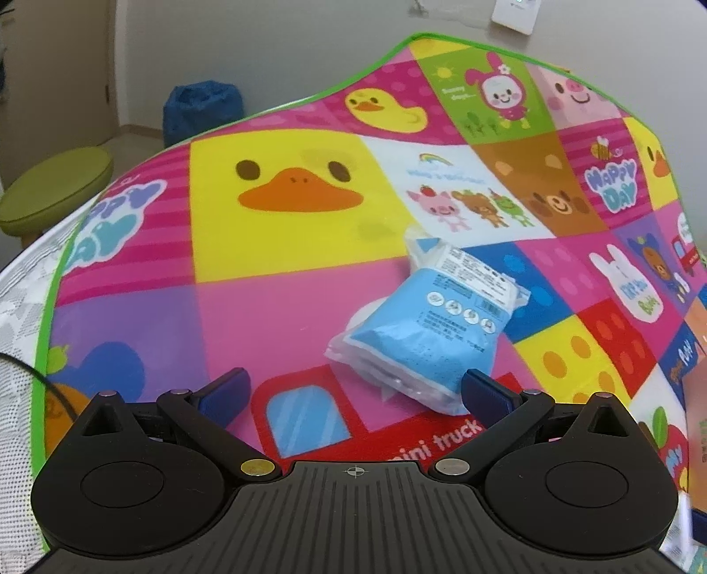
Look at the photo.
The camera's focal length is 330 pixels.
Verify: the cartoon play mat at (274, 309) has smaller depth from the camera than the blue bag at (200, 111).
yes
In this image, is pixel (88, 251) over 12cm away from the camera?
yes
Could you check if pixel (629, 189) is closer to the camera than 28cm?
no
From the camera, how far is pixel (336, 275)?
22.8cm
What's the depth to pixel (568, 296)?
27.1cm
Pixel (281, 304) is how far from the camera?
20.1cm
